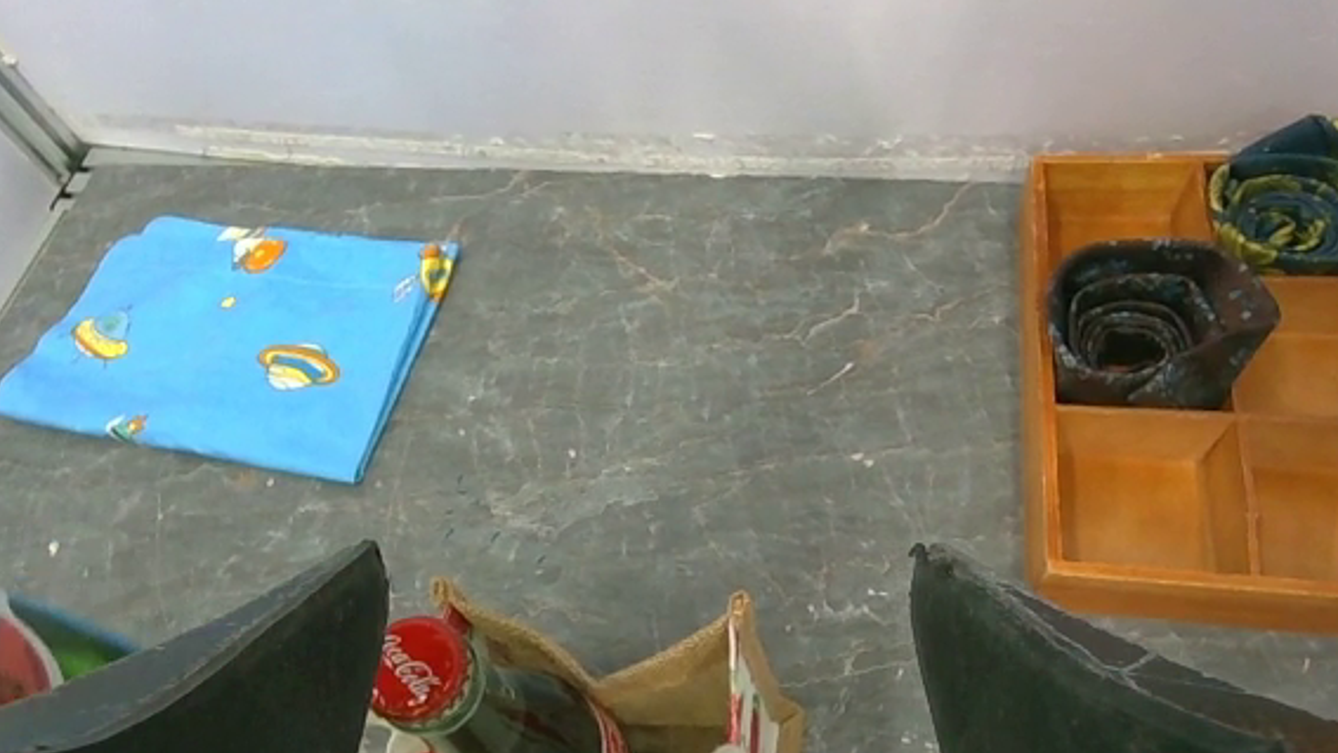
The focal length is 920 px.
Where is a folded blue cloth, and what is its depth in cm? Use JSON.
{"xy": [225, 341], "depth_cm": 61.1}
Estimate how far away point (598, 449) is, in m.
0.534
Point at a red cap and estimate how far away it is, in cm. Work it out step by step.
Pixel: (421, 669)
Edges: (412, 724), (433, 620)
Size in pixels = √((433 − 412)² + (724 − 620)²) = 106 px
Actual size ≈ 2.5 cm
Distance = focal length × actual size ÷ size in pixels = 920 × 2.5 ÷ 106 = 21.7 cm
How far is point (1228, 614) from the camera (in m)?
0.418
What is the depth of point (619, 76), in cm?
58.3
